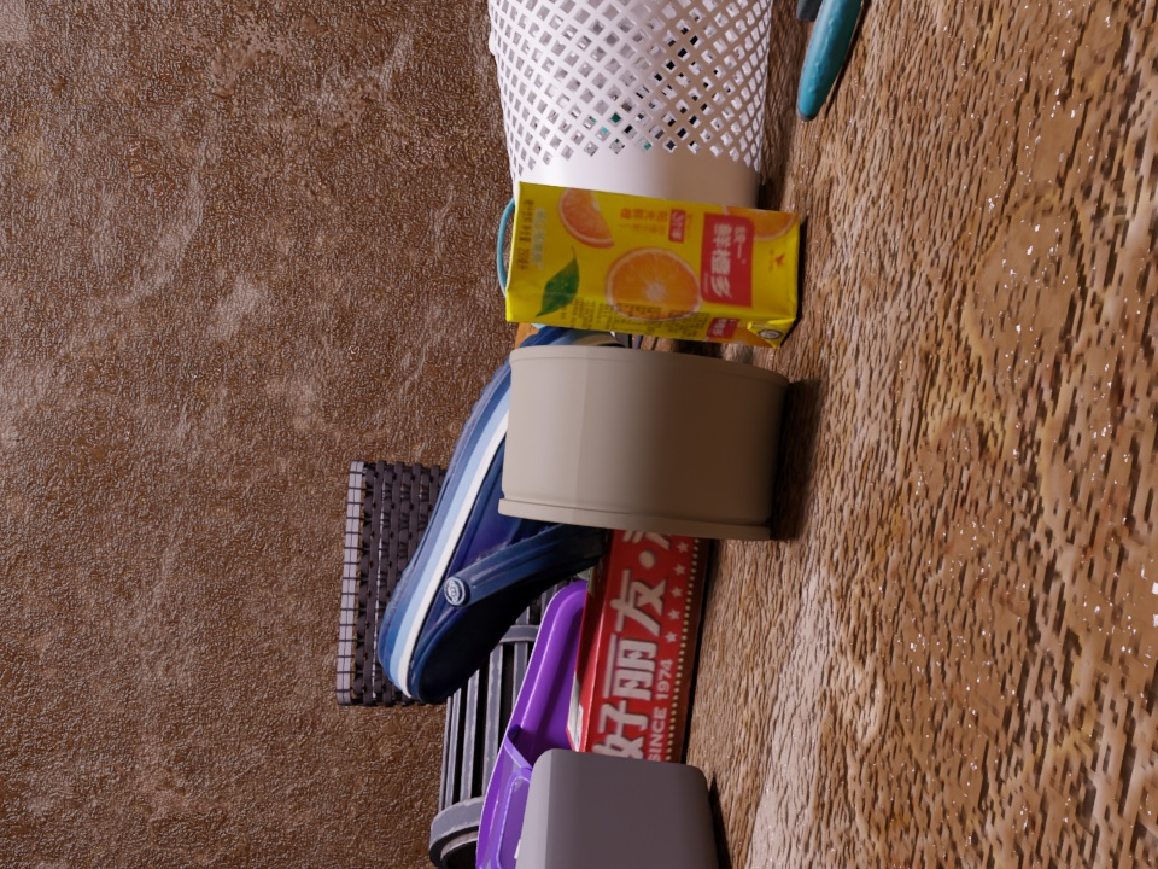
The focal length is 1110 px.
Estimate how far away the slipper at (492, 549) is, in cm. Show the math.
Opposite edges: (596, 333), (440, 701)
Real size across the view ≈ 22.8 cm
Size in pixels = √((596 − 440)² + (701 − 333)²) = 400 px
Depth = focal length × real size ÷ size in pixels = 1110 × 22.8 ÷ 400 = 63.3 cm
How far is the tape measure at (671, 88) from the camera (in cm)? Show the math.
Opposite edges: (679, 11), (679, 151)
Real size across the view ≈ 9.4 cm
Size in pixels = 151 − 11 = 140 px
Depth = focal length × real size ÷ size in pixels = 1110 × 9.4 ÷ 140 = 74.5 cm
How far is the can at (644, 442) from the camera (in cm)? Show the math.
Opposite edges: (506, 428), (777, 453)
Real size across the view ≈ 12.4 cm
Size in pixels = √((777 − 506)² + (453 − 428)²) = 272 px
Depth = focal length × real size ÷ size in pixels = 1110 × 12.4 ÷ 272 = 50.6 cm
